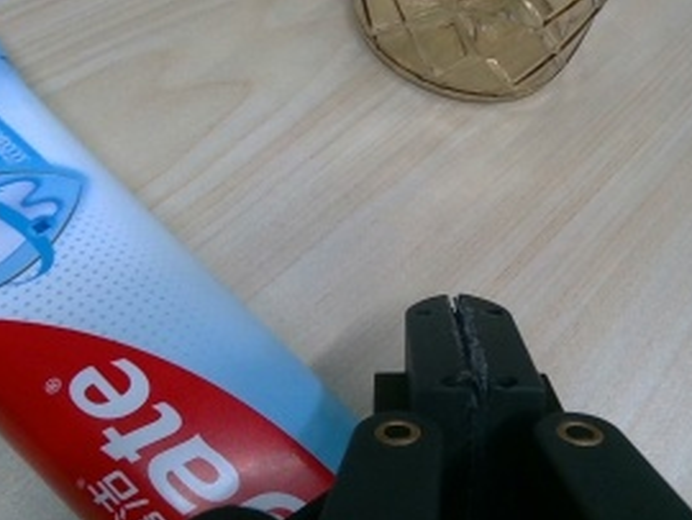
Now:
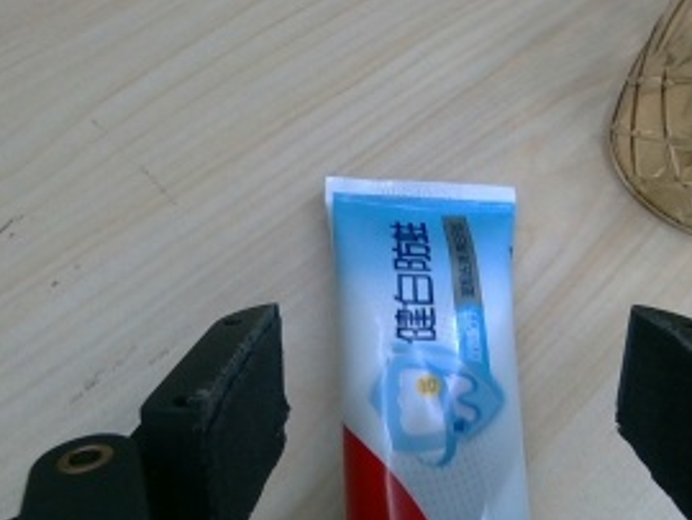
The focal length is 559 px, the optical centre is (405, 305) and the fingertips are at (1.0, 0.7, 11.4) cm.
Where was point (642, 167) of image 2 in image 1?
[375, 18]
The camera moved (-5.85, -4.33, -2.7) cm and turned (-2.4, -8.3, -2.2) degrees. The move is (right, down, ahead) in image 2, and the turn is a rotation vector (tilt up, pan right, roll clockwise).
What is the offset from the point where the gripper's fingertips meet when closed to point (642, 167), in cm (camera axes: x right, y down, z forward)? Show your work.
Same point in image 1: (375, 18)
Lens distortion: small
With the camera's turn undone = (375, 18) rotated by (2.4, 8.3, 2.2) degrees = (468, -13)
Disparity in y = -13 − 167 = -180 px
Pixels from centre = -13 − 305 = -318 px
Depth = (focal length × move down − pixels from centre × move ahead) ÷ disparity = (559 × (-4.33) − (-318) × (-2.7)) ÷ (-180) = (-2420.47 − 858.6) ÷ (-180) = -3279.07 ÷ (-180) = 18.2 cm
Right of the camera = (x − centre x) × depth ÷ focal length = (642 − 405) × 18.2 ÷ 559 = 7.7 cm
Down from the camera = (y − centre y) × depth ÷ focal length = (167 − 305) × 18.2 ÷ 559 = -4.5 cm
Offset = (right, down, depth) − fingertips = (7.7, -4.5, 18.2) − (1.0, 0.7, 11.4) = (6.7, -5.2, 6.8) cm
Would closing now pinch that exact spot? no
